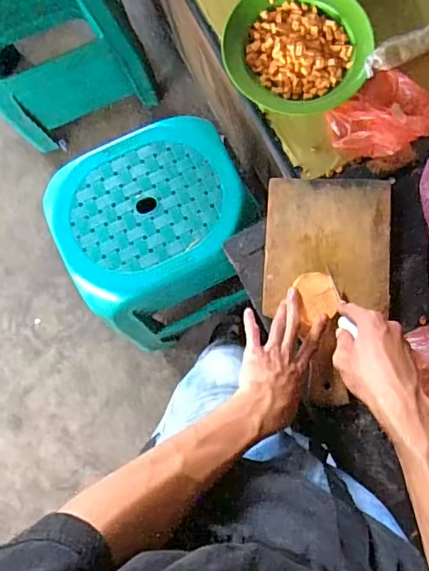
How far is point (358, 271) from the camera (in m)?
0.68
